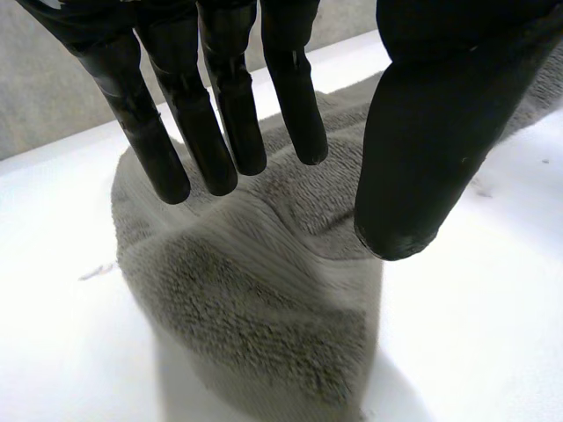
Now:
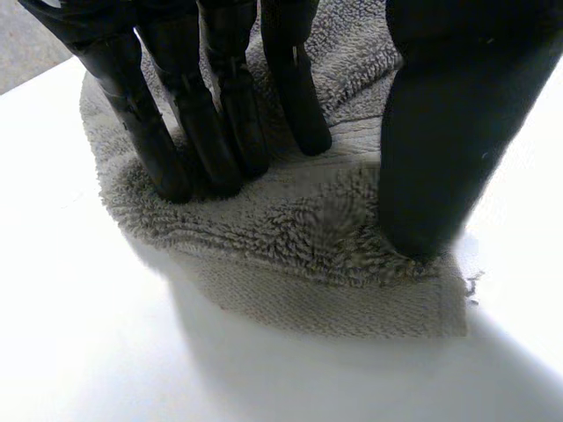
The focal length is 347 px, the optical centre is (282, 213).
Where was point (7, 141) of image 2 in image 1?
[43, 197]
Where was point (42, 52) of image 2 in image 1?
[86, 115]
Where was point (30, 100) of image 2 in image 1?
[67, 159]
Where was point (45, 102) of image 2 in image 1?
[80, 165]
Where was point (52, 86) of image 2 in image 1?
[88, 149]
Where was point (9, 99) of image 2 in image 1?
[49, 153]
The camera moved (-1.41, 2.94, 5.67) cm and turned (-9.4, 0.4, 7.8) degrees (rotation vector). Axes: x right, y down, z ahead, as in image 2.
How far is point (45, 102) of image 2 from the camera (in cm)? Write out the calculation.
Match in image 1: (80, 165)
Lens distortion: small
Without the rotation = (80, 165) rotated by (9.4, -0.4, -7.8) degrees = (62, 135)
Parallax in y = 135 − 102 = 33 px
Pixels from centre = 135 − 213 = -78 px
Depth = (focal length × move down − pixels from centre × move ahead) / parallax = (347 × 2.94 − (-78) × 5.67) / 33 = (1020.18 − (-442.26)) / 33 = 1462.44 / 33 = 44.3 cm
